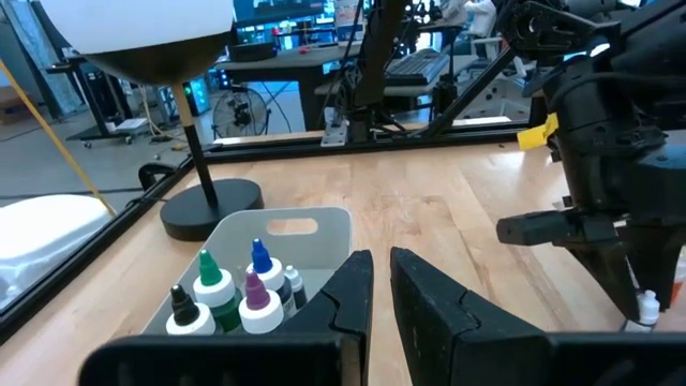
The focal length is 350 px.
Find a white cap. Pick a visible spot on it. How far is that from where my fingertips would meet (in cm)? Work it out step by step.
Where the fingertips would meet: at (378, 257), depth ≈ 11.0 cm
White cap: at (263, 320), depth ≈ 22.2 cm
Forward = object depth − fingertip depth = 22.2 − 11.0 = 11.2 cm
Right of the fingertips ≈ -6.3 cm
Down from the fingertips ≈ 6.0 cm
Straight-line distance = √(forward² + right² + down²) = √(11.2² + (-6.3)² + 6.0²) = 14.2 cm
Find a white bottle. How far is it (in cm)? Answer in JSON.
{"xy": [649, 305], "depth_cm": 26.7}
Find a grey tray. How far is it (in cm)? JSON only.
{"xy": [315, 251], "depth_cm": 39.4}
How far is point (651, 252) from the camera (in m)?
0.27
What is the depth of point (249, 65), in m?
1.20
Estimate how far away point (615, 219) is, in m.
0.26
